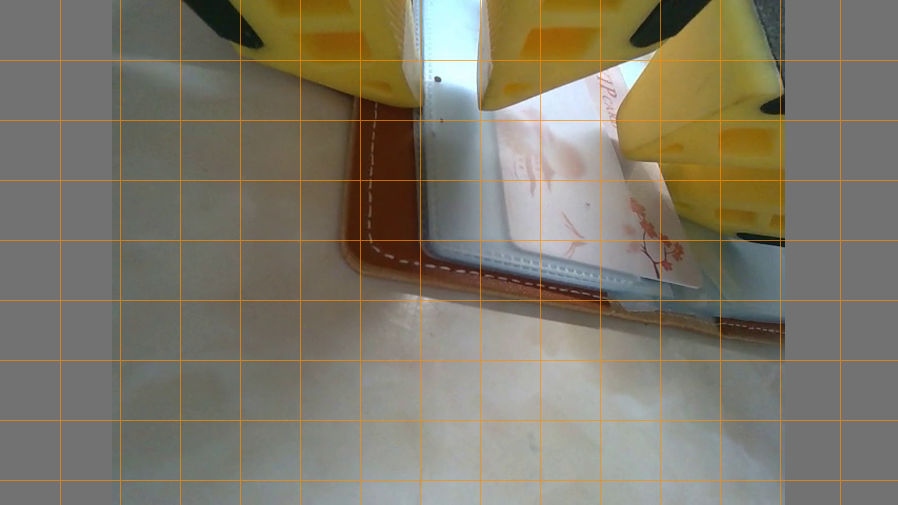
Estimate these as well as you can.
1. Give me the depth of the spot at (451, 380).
That's 0.067m.
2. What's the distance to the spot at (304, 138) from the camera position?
0.077m, roughly.
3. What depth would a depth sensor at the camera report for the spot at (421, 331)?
It's about 0.069m away.
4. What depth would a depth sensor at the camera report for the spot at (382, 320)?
Somewhere near 0.067m.
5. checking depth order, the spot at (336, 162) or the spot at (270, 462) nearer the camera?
The closer one is the spot at (270, 462).
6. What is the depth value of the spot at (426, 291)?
Approximately 0.073m.
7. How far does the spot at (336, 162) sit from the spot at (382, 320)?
Best guess: 0.032m.
